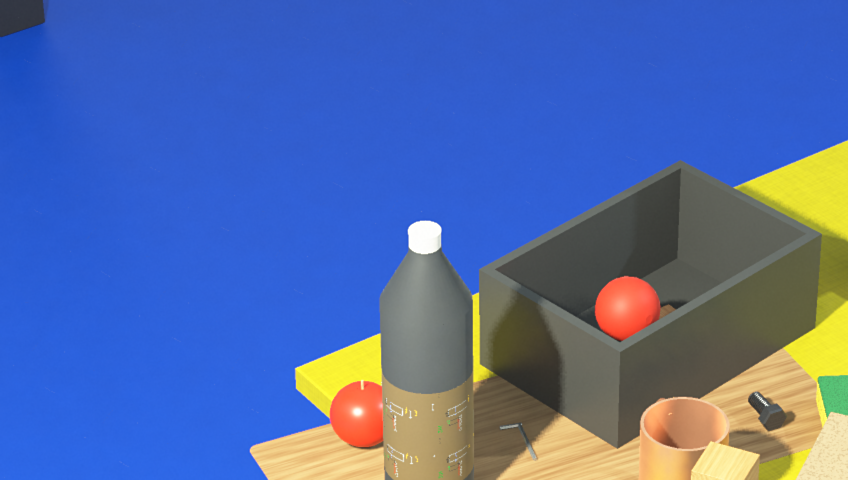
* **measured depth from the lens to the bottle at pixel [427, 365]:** 2.78 metres
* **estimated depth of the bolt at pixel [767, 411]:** 2.99 metres
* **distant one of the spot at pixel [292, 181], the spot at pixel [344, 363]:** the spot at pixel [292, 181]
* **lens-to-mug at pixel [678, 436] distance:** 2.90 metres
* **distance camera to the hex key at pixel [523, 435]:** 2.99 metres
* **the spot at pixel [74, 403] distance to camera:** 4.22 metres
